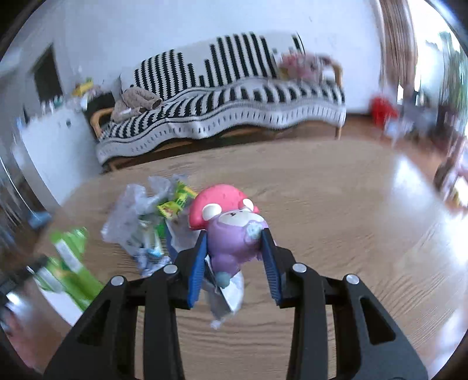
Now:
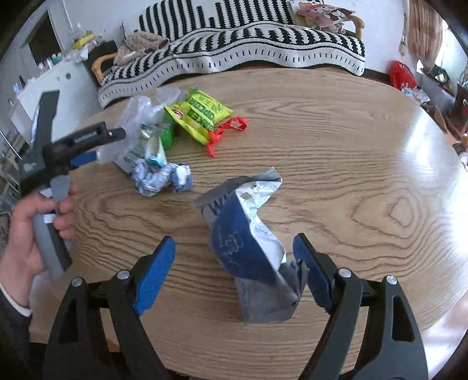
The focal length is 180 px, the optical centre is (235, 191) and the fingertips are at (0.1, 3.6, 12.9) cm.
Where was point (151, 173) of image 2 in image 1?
[151, 263]
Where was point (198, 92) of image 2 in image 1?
[185, 191]
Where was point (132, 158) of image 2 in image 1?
[134, 242]
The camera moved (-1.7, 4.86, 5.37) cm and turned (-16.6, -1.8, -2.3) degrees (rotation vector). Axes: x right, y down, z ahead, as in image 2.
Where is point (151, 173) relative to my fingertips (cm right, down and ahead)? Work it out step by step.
Same point in image 1: (151, 263)
Lens distortion: too large to triangulate
Depth by eye ≈ 17.8 cm
Right of the camera ≈ -9.0 cm
Down from the camera ≈ -1.9 cm
Offset = (right, down, depth) - fingertips = (-9.0, -1.9, 17.8) - (0.1, 3.6, 12.9) = (-9.1, -5.5, 4.9) cm
Is that point where the fingertips would close? no
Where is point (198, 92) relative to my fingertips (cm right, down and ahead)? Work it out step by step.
Same point in image 1: (185, 191)
Lens distortion: too large to triangulate
Depth by eye ≈ 21.5 cm
Right of the camera ≈ -5.0 cm
Down from the camera ≈ -13.4 cm
Offset = (right, down, depth) - fingertips = (-5.0, -13.4, 21.5) - (0.1, 3.6, 12.9) = (-5.1, -17.0, 8.6) cm
Is that point where the fingertips would close? no
